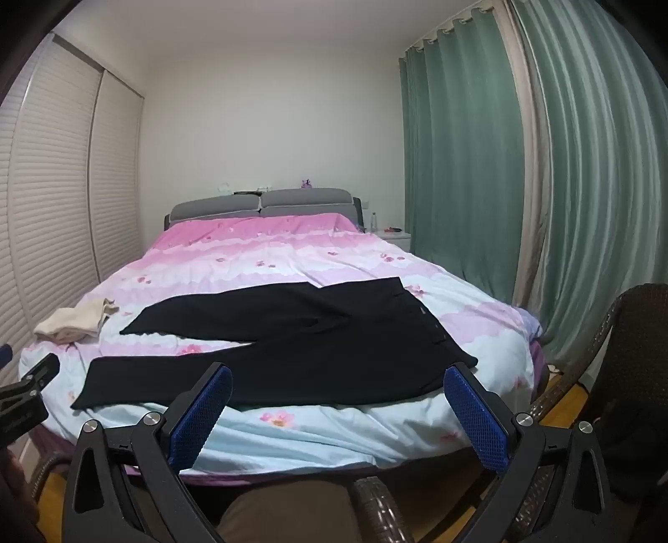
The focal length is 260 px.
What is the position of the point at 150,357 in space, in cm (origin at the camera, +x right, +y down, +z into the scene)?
(-46.0, 17.0, 50.4)

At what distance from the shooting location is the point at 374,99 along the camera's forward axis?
2.303 m

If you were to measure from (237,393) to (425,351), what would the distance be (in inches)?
16.72

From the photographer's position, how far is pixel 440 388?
0.488 metres

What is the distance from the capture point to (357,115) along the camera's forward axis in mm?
2350

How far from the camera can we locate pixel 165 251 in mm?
1441

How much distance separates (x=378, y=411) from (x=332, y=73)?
315.0 cm

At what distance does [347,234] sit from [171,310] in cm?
121.6

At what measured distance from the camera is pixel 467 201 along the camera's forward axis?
1.767 metres

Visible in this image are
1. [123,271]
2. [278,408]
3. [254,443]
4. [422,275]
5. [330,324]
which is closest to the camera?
[254,443]

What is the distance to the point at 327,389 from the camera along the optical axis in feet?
1.517

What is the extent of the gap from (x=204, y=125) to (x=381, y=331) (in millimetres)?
2777

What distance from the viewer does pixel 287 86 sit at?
2.114m

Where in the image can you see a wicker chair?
[618, 334]

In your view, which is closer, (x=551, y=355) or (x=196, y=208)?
(x=551, y=355)

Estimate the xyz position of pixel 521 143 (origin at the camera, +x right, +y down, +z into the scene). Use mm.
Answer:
(1215, -952, 1136)

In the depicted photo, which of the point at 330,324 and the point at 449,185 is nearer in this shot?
the point at 330,324

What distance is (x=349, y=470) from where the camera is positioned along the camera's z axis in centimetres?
30.8
